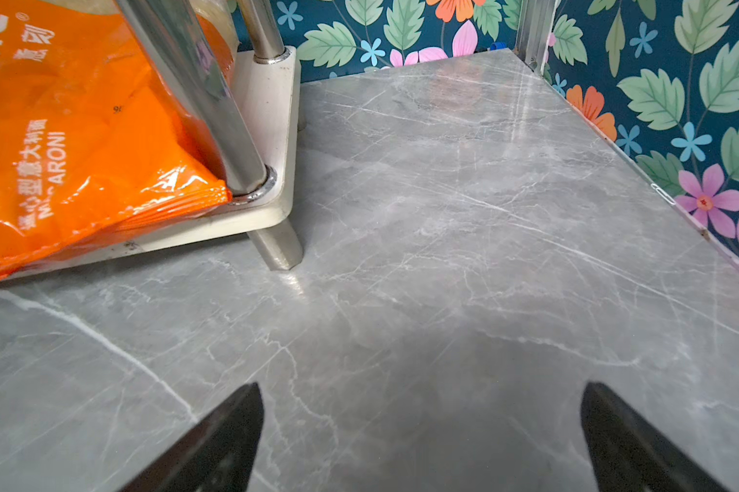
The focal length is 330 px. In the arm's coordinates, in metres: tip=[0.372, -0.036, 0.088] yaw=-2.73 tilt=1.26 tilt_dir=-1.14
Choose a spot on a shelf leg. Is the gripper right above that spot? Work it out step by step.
Shelf leg: pixel (279, 244)
Where the gripper would land: (427, 459)
Error right in the picture ≈ -0.088 m
Error up in the picture ≈ 0.102 m
Picture right, in the arm's axes = (cos(yaw), sin(yaw)) = (cos(-2.73), sin(-2.73)) = (-0.916, -0.400)
Picture up, in the arm's axes = (-sin(yaw), cos(yaw)) = (0.400, -0.916)
Move = error right × picture right + error up × picture up = -0.088 × (-0.916, -0.400) + 0.102 × (0.400, -0.916) = (0.121, -0.058) m
Target = tip + move = (0.372, -0.036) + (0.121, -0.058) = (0.493, -0.094) m
Distance to move = √(0.121² + (-0.058)²) = 0.134 m
Lined up (within 0.02 m)? 0.134 ≥ 0.02, so no
